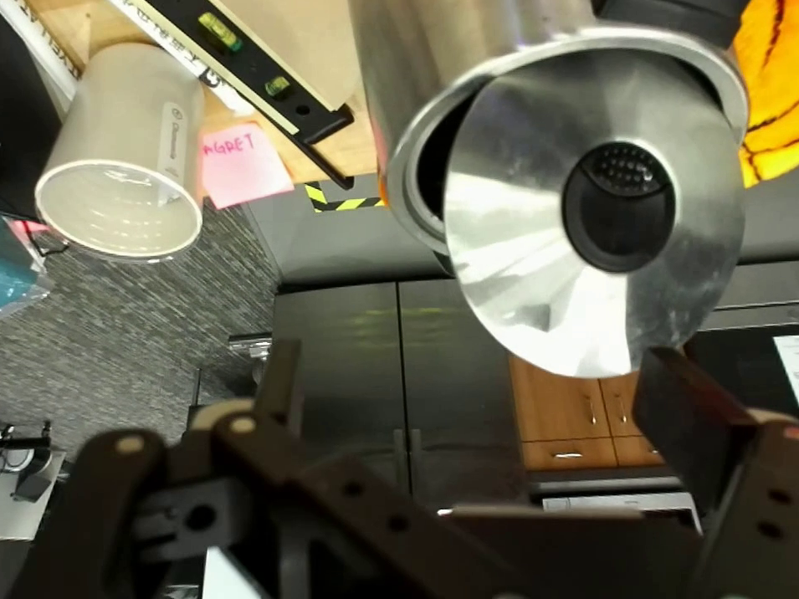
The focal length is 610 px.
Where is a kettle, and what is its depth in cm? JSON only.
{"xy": [560, 115], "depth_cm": 17.6}
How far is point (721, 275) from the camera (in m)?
0.19
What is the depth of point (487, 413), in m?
2.44
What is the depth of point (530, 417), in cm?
245.2
